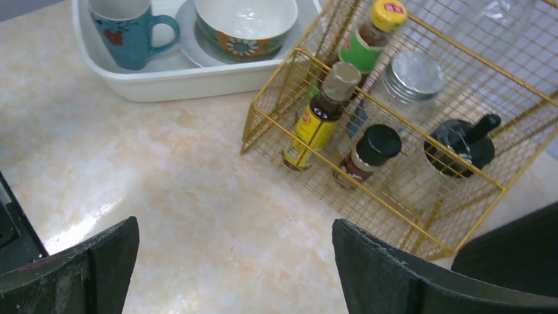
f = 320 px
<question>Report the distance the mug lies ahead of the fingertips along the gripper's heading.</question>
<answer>about 33.3 centimeters</answer>
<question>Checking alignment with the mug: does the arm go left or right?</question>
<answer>left</answer>
